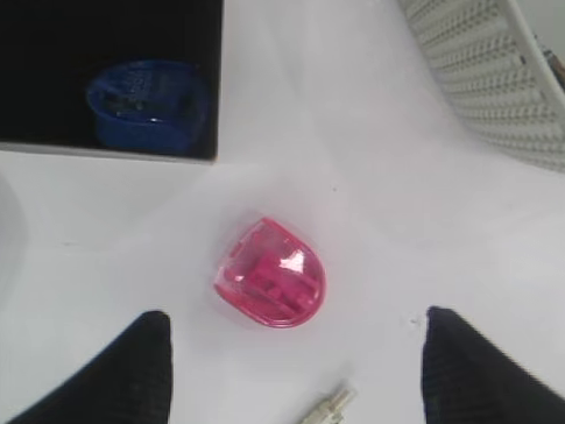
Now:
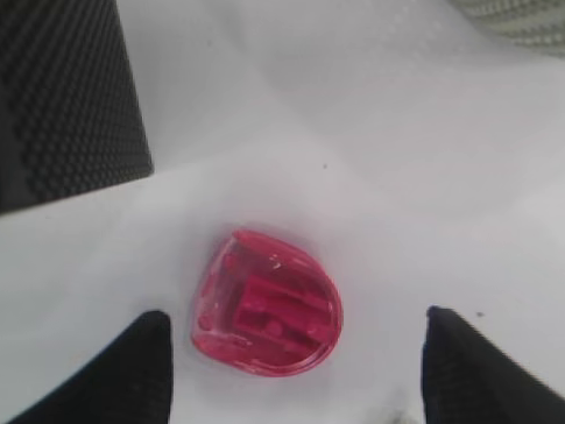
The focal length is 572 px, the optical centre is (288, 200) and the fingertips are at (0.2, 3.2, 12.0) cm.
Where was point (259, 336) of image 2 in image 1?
[263, 294]
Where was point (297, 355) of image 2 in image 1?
[286, 315]
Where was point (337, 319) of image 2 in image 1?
[320, 297]
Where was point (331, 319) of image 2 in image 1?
[316, 296]
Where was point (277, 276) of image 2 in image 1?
[285, 256]
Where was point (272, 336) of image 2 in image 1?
[272, 297]
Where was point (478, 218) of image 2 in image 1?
[434, 252]
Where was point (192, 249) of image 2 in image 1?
[230, 223]
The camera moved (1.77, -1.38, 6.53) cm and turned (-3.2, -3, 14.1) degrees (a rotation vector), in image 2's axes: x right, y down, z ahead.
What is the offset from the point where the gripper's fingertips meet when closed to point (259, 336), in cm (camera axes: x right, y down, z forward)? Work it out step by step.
Match in image 1: (263, 294)
Lens distortion: small
Without the rotation = (263, 294) rotated by (3.2, 3, -14.1) degrees = (312, 261)
Parallax in y = 261 − 336 = -75 px
Pixels from centre = 261 − 200 = 61 px
Depth = (focal length × move down − pixels from centre × move ahead) / parallax = (572 × (-1.38) − 61 × 6.53) / (-75) = (-789.36 − 398.33) / (-75) = -1187.69 / (-75) = 15.8 cm
Right of the camera = (x − centre x) × depth / focal length = (259 − 288) × 15.8 / 572 = -0.8 cm
Down from the camera = (y − centre y) × depth / focal length = (336 − 200) × 15.8 / 572 = 3.8 cm
Offset = (right, down, depth) − fingertips = (-0.8, 3.8, 15.8) − (0.2, 3.2, 12.0) = (-1.0, 0.6, 3.8) cm
Is that point where the fingertips would close? no
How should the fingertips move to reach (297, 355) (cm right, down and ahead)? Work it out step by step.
Match in image 1: (286, 315)
Lens distortion: small
Without the rotation = (286, 315) rotated by (3.2, 3, -14.1) degrees = (340, 276)
Parallax in y = 276 − 355 = -79 px
Pixels from centre = 276 − 200 = 76 px
Depth = (focal length × move down − pixels from centre × move ahead) / parallax = (572 × (-1.38) − 76 × 6.53) / (-79) = (-789.36 − 496.28) / (-79) = -1285.64 / (-79) = 16.3 cm
Right of the camera = (x − centre x) × depth / focal length = (297 − 288) × 16.3 / 572 = 0.3 cm
Down from the camera = (y − centre y) × depth / focal length = (355 − 200) × 16.3 / 572 = 4.4 cm
Offset = (right, down, depth) − fingertips = (0.3, 4.4, 16.3) − (0.2, 3.2, 12.0) = (0.1, 1.2, 4.3) cm
Is that point where the fingertips would close? no
